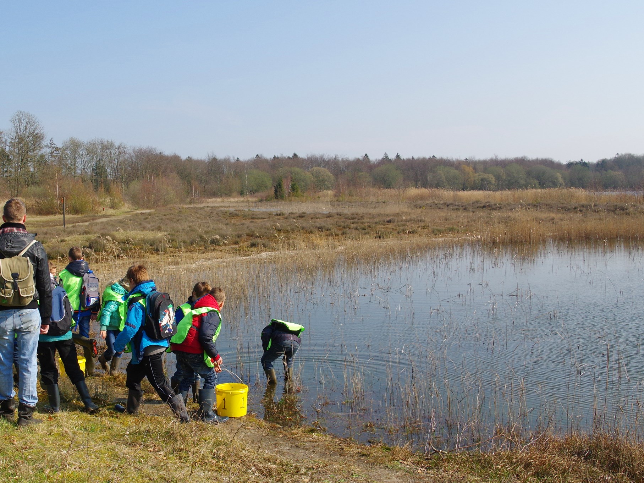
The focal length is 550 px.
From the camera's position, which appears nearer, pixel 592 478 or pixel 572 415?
pixel 592 478

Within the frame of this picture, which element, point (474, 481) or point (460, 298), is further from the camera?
point (460, 298)

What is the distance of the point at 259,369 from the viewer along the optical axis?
7.82 meters

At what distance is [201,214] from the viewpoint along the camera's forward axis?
4051 cm

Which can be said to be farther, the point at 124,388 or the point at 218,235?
the point at 218,235

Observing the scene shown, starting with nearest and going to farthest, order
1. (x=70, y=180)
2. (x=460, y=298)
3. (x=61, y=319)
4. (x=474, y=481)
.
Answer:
(x=474, y=481) → (x=61, y=319) → (x=460, y=298) → (x=70, y=180)

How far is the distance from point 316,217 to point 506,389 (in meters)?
29.2

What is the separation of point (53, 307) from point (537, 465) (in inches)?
173

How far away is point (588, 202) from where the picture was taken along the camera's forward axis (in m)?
35.5

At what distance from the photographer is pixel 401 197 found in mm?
52352

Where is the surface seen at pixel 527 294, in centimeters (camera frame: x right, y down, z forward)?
(458, 117, 1233)

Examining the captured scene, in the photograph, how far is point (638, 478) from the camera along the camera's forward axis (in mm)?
4442

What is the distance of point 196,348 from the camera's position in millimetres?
5253

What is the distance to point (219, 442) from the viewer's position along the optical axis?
4.66 meters

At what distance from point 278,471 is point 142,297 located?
2.01 m

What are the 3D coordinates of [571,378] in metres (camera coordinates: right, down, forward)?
(3.27, 1.79, 7.22)

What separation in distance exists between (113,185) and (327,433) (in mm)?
54582

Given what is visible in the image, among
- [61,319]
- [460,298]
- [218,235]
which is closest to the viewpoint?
[61,319]

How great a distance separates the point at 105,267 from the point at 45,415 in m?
10.8

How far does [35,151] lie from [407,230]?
43168mm

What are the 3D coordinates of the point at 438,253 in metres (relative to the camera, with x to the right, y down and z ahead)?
(3.98, 0.40, 18.83)

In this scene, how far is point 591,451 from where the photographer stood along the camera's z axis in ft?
15.9

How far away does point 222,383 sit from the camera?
279 inches
